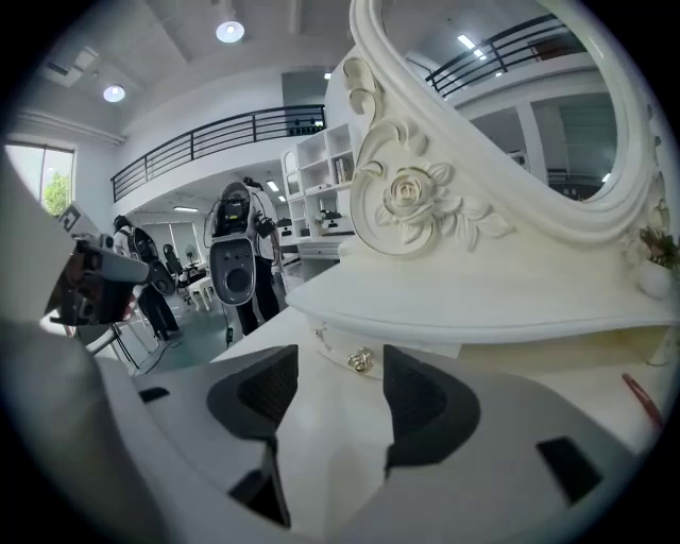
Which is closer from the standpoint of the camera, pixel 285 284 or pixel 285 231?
pixel 285 284

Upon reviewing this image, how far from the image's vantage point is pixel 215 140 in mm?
2295

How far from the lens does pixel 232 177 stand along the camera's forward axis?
114.12 inches

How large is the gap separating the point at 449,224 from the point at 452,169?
0.225 feet

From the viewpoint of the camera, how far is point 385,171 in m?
0.191

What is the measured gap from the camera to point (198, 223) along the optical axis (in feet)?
12.543

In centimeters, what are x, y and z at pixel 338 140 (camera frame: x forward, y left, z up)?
(145.4, 1.6, 138.9)

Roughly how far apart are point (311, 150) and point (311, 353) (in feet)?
6.917

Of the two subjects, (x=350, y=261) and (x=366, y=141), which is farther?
(x=350, y=261)

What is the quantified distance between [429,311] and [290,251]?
1767 millimetres

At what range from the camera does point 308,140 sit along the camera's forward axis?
4.964ft

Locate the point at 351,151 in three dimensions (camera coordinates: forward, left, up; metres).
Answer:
(1.350, -0.109, 1.150)

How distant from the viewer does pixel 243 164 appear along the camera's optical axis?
2.608 metres

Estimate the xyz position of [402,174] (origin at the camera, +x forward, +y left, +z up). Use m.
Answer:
(0.171, -0.076, 0.115)

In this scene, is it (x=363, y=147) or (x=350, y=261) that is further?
(x=350, y=261)

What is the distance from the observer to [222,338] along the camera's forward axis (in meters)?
1.453

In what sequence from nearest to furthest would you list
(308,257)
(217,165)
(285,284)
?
(308,257) < (285,284) < (217,165)

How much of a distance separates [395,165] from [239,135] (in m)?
4.105

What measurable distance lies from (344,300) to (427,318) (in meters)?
0.079

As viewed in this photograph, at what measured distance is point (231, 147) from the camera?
242.7cm

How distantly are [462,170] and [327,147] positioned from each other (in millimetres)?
1752

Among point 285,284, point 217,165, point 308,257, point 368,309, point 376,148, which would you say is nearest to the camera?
point 368,309

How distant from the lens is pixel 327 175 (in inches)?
65.93
